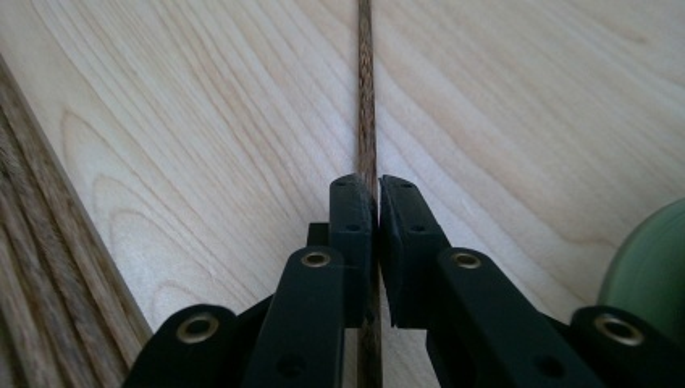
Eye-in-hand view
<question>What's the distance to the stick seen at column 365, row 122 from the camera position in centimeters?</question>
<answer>about 13.4 centimetres</answer>
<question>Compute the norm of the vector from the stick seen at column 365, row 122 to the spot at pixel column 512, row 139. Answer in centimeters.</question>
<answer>about 5.8 centimetres</answer>
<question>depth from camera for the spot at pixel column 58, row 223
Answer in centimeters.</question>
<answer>about 10.9 centimetres</answer>
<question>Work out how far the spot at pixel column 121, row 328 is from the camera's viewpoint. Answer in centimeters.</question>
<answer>about 9.9 centimetres</answer>
